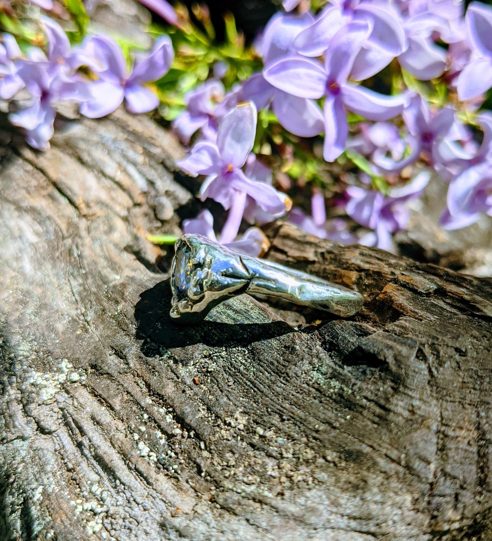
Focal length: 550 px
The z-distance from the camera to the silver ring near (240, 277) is 2.9 in.
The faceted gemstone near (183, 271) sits 2.9 in from the camera.
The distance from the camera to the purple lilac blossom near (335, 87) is 3.1 in.
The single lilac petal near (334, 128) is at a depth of 3.1 in.
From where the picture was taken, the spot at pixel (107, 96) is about 3.5 in away.
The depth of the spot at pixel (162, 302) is 3.1 in.
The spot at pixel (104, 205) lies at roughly 3.5 in from the camera.
